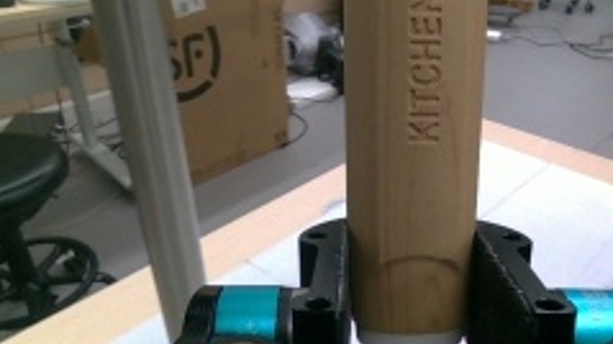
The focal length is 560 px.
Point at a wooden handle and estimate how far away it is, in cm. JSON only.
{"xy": [411, 127], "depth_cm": 9.0}
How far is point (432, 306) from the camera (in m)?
0.10
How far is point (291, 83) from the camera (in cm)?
260.7
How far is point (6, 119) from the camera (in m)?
2.10
